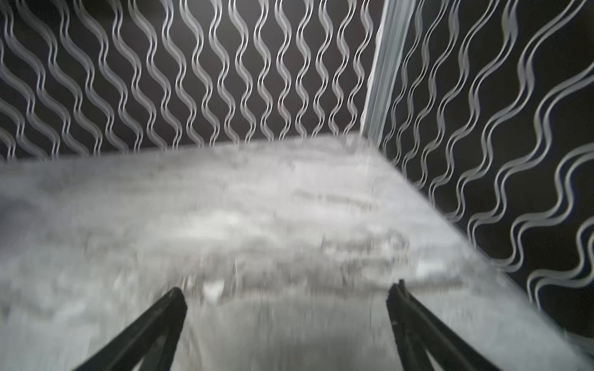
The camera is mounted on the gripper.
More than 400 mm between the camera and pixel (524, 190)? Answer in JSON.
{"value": false}
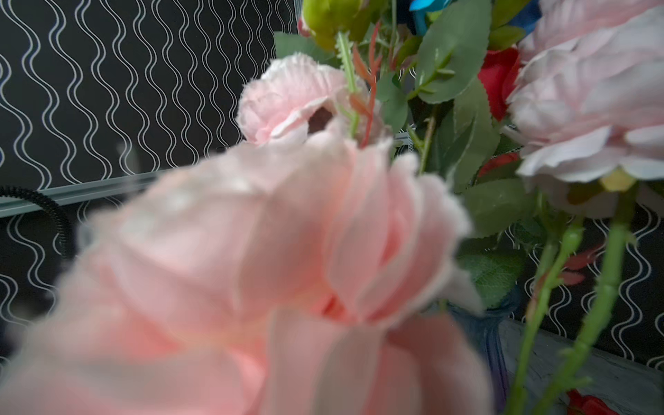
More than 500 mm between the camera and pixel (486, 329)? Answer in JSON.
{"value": false}
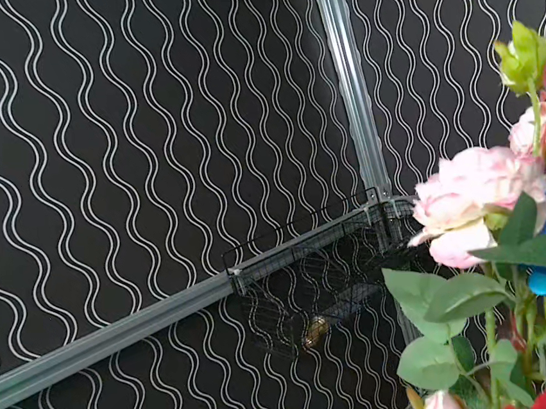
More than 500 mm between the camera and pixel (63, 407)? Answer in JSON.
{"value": true}
